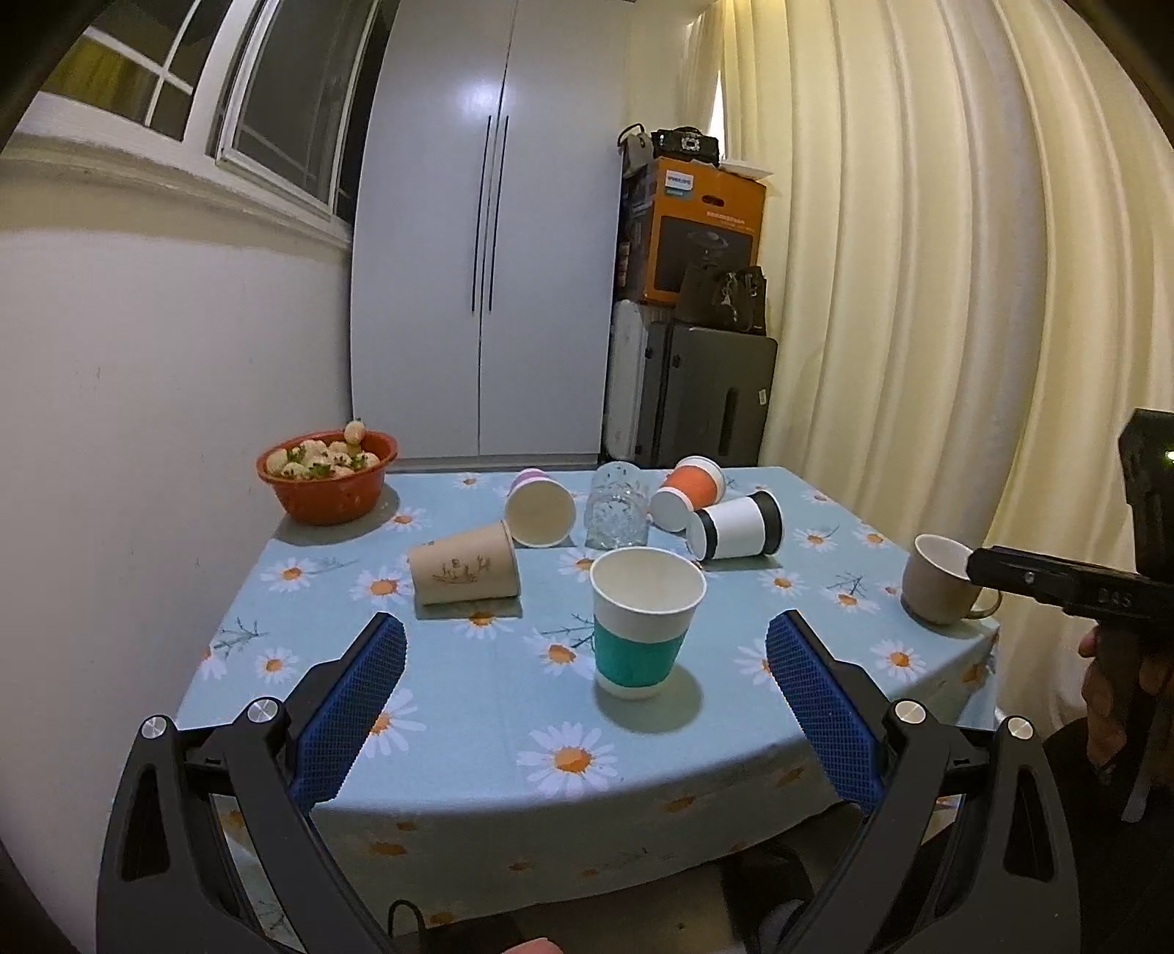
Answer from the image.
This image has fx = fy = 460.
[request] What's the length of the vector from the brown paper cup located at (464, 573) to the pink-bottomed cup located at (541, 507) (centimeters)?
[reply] 13.6 centimeters
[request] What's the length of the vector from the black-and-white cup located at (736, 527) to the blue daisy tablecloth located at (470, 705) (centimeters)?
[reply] 31.2 centimeters
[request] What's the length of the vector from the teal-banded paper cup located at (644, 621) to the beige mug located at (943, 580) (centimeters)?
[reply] 33.0 centimeters
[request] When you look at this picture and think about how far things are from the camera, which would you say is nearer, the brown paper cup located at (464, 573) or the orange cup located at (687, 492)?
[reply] the brown paper cup
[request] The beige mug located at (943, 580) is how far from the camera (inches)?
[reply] 13.4 inches
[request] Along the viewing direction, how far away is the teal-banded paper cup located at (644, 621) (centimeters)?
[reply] 25.5 centimeters
